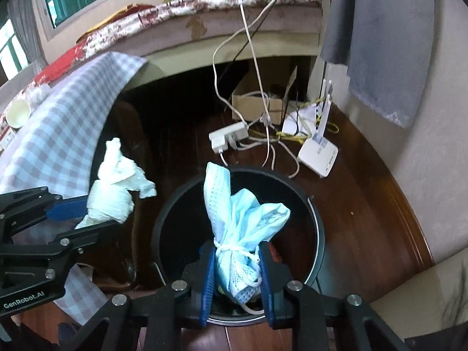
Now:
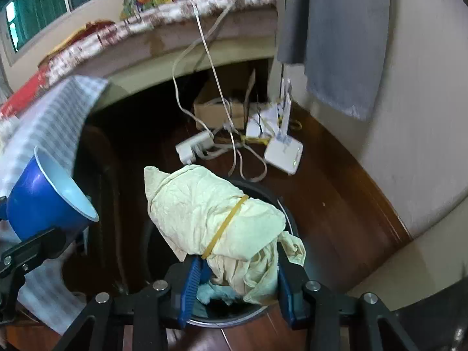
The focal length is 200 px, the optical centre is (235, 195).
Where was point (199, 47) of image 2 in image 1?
[241, 37]
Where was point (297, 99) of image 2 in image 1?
[337, 101]
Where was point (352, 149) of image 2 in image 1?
[387, 159]
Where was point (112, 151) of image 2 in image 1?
[143, 130]
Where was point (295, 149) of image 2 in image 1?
[330, 152]
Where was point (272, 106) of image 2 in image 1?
[311, 105]
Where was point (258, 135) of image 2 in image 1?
[294, 133]
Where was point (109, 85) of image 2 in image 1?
[146, 64]
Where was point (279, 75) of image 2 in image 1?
[320, 75]
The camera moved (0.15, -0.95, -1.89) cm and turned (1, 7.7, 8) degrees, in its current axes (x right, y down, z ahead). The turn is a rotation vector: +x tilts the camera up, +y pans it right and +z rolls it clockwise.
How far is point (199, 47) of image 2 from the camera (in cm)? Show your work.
Match in image 1: (241, 37)
Lens distortion: too large to triangulate
Depth by eye: about 49.5 cm
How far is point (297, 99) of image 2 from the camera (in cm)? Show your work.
Match in image 1: (337, 101)
Lens distortion: too large to triangulate
Depth by eye: about 72.3 cm
